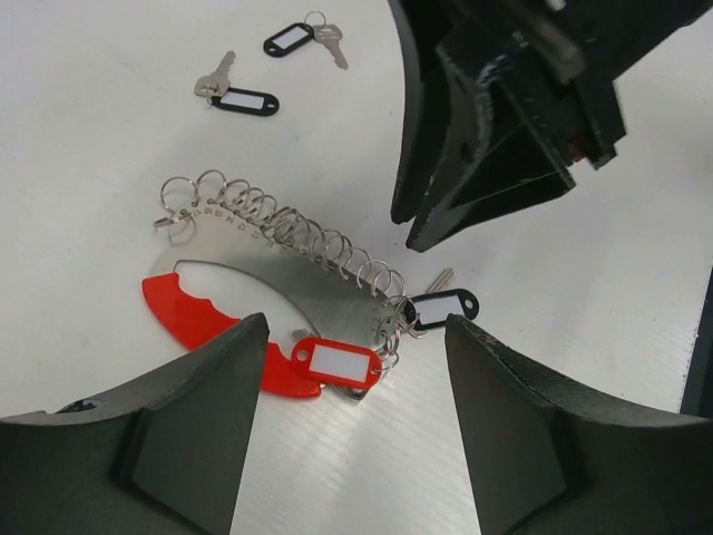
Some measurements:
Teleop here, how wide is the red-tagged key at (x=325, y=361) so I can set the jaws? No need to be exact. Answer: 22 millimetres
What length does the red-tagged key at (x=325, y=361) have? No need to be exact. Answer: 48 millimetres
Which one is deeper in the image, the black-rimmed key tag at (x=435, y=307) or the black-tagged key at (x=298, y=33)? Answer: the black-tagged key
